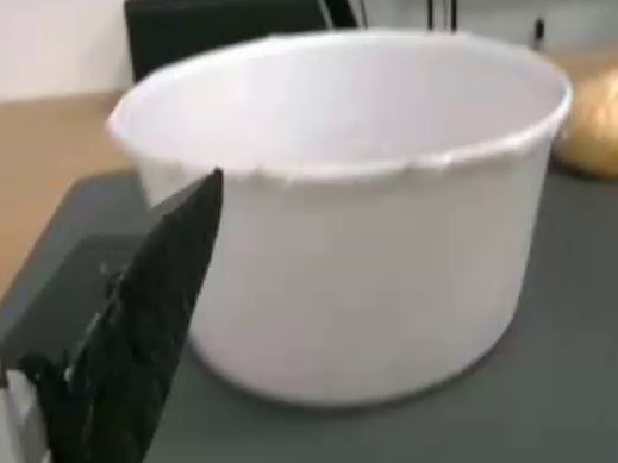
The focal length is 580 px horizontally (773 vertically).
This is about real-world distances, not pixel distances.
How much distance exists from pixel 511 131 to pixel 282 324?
0.164 meters

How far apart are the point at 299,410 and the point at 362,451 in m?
0.035

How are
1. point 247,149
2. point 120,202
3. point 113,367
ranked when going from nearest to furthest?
1. point 113,367
2. point 247,149
3. point 120,202

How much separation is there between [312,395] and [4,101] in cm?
63.9

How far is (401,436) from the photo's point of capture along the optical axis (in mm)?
242

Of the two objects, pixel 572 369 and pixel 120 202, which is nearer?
pixel 572 369

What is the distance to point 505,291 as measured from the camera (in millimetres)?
262

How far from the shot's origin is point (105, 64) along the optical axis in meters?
0.755

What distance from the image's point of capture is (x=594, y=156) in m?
0.407

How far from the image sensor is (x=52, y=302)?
9.3cm

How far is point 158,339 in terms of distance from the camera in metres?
0.105

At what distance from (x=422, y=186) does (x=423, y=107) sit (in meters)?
0.184

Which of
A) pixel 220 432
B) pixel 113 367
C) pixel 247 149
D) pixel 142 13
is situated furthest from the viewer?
pixel 142 13

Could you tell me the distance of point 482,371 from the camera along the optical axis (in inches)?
10.46

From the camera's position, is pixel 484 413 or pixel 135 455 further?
pixel 484 413

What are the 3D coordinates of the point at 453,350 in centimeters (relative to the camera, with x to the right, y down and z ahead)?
(6.5, 4.0, 25.3)

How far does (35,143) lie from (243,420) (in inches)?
17.22

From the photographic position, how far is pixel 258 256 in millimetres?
229

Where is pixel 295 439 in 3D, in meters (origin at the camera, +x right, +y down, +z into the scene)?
(-0.004, 0.065, 0.249)

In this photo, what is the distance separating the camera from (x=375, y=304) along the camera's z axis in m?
0.232

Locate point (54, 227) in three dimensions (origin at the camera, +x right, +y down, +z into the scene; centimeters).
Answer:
(-17.5, -0.2, 44.0)
